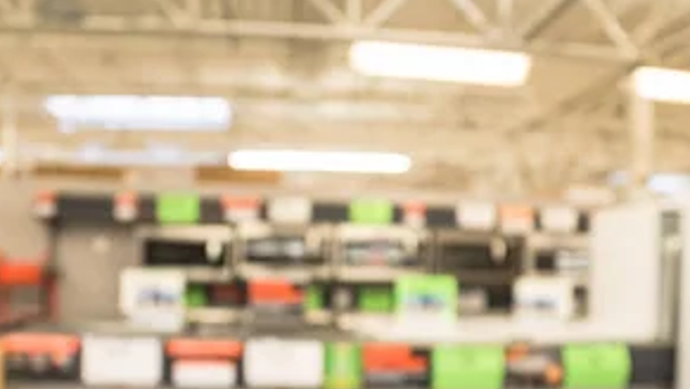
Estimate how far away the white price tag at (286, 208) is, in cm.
336.5
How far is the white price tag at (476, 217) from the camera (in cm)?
341.7
